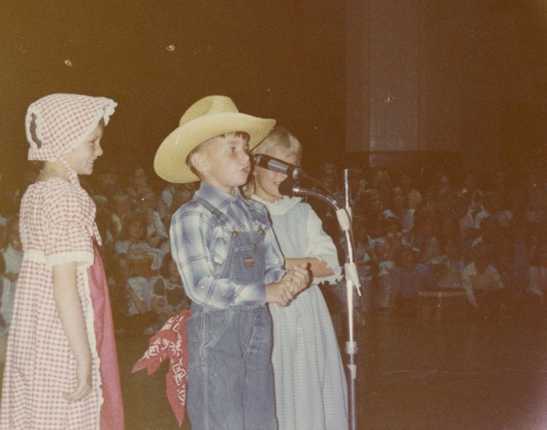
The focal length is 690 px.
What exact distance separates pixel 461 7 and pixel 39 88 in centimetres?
539

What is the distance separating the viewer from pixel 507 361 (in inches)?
183

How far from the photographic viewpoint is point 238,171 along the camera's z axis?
203 centimetres

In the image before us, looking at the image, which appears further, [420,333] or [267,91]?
[267,91]

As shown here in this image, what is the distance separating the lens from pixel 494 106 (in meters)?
9.10

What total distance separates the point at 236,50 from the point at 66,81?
2043 millimetres

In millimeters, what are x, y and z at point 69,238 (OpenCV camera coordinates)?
(-502, 59, 1705)

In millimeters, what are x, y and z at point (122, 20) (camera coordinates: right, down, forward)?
(-1517, -1952, 6949)

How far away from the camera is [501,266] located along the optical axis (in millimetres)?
6180

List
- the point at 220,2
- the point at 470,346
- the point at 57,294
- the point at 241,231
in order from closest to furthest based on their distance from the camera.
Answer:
1. the point at 57,294
2. the point at 241,231
3. the point at 470,346
4. the point at 220,2

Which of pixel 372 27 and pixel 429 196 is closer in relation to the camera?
pixel 429 196

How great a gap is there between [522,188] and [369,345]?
2896 mm

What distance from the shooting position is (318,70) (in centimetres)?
848

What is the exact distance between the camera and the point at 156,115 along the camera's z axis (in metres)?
7.47

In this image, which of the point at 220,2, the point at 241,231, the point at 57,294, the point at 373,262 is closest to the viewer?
the point at 57,294

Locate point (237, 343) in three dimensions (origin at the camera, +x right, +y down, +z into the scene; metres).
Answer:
(-0.10, 0.35, 1.91)

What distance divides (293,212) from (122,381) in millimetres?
2174

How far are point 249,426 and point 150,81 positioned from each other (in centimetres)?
598

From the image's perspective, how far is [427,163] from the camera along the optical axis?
843cm

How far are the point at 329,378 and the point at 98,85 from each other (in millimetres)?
5202

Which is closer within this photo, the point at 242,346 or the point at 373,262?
the point at 242,346

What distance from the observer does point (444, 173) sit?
7.33 m

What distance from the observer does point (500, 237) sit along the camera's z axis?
6.34m
